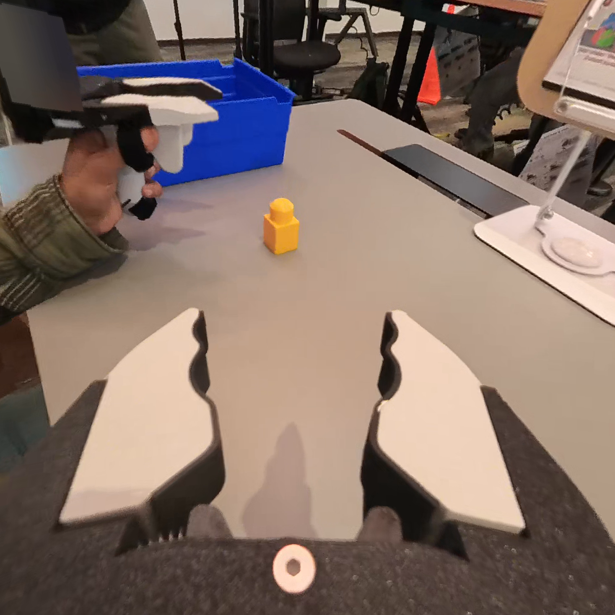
Prompt: How far away from the viewer does pixel column 304, row 64 sit?
A: 60.4 cm B: 114.2 cm C: 216.0 cm
Response: C

Prompt: If I'm looking through this camera, how far away is pixel column 71, row 154?
A: 31.7 cm B: 15.3 cm
Response: A

Prompt: Find the depth of pixel column 421, row 506.
A: 3.9 cm B: 6.1 cm C: 9.7 cm
Response: B

Prompt: Depth check: which is nearer the camera, pixel column 393, row 120 or pixel column 130, row 265?
A: pixel column 393, row 120 B: pixel column 130, row 265
Response: B

Prompt: Estimate the extra distance from the camera to pixel column 586, row 99 compared with pixel column 126, row 501.
A: 16.7 cm B: 32.2 cm
Response: B

Prompt: If I drew a straight line from pixel column 71, row 154 to pixel column 393, row 120, how long would it be?
A: 118.1 cm B: 69.0 cm C: 40.3 cm D: 23.5 cm
Response: B

Prompt: Now find how far pixel column 126, row 501 is from pixel column 421, row 506.
A: 3.1 cm B: 5.5 cm C: 1.7 cm
Response: B

